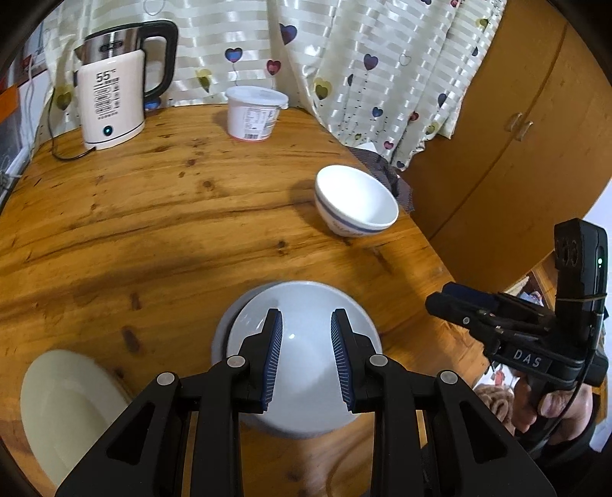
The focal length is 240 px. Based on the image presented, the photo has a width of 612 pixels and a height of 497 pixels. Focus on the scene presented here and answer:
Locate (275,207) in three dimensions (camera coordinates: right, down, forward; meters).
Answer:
(-0.038, -0.065, 0.308)

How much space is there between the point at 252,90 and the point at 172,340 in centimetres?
43.2

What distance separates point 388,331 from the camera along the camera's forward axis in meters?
0.246

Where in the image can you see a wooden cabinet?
(516, 126)

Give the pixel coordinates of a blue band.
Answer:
(345, 223)

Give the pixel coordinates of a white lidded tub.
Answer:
[254, 113]

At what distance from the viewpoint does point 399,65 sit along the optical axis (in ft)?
1.924

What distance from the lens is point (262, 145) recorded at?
0.398 metres

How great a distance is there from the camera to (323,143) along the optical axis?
0.474 m

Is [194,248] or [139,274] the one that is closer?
[139,274]

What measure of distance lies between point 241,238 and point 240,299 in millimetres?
102

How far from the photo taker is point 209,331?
19.3 centimetres

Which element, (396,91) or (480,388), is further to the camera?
(396,91)

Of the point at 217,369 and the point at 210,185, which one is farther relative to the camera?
the point at 210,185

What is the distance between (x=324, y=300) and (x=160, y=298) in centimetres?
15.5

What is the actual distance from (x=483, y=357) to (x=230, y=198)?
443 millimetres

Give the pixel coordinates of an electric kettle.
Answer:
(114, 84)

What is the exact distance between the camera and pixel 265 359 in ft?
0.272

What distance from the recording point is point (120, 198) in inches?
9.39

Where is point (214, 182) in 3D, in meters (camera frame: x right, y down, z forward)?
(-0.127, -0.105, 0.305)

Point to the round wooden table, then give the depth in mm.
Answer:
(153, 213), 243 mm

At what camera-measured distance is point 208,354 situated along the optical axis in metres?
0.180
